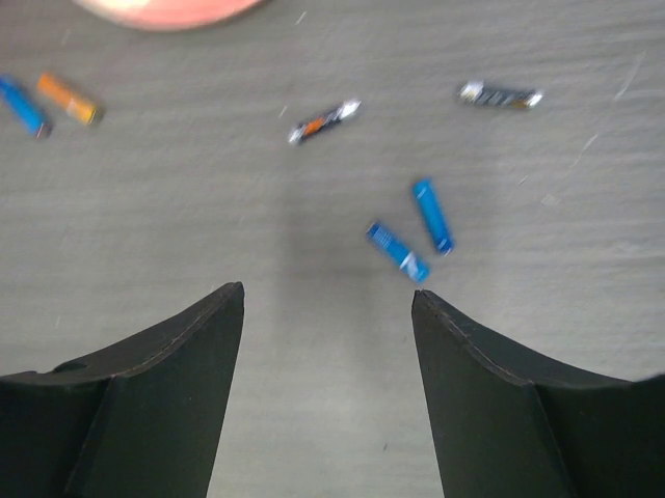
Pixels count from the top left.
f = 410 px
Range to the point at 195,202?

0.250 metres, roughly.

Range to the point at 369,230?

0.234 metres, roughly.

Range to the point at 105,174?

0.256 metres, roughly.

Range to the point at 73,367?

0.074 metres, roughly.

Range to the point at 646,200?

0.224 metres, roughly.

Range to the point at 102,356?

0.083 metres, roughly.

